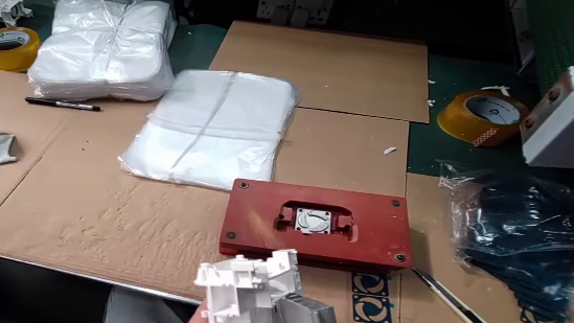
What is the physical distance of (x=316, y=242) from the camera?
379 millimetres

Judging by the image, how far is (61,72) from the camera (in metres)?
0.517

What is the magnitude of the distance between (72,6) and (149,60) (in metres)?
0.251

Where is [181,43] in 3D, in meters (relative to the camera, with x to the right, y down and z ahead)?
(-0.215, -0.312, 0.709)

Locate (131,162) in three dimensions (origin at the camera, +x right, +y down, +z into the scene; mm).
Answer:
(-228, -2, 466)

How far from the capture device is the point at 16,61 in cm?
58.0

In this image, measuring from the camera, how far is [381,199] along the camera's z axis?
43.3cm

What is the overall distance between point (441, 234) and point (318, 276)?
184 millimetres

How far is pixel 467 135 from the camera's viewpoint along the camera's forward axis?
61.6 cm

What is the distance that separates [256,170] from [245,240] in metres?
0.170

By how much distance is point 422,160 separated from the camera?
23.20 inches

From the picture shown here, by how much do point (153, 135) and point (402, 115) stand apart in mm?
413

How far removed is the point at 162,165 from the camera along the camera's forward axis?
470mm

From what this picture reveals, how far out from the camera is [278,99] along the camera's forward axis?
0.619 metres

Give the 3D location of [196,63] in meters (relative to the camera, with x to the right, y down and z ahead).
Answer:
(-0.176, -0.245, 0.667)

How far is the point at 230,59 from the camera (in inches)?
26.85

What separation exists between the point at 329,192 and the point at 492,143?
338 mm

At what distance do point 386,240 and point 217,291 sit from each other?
257mm
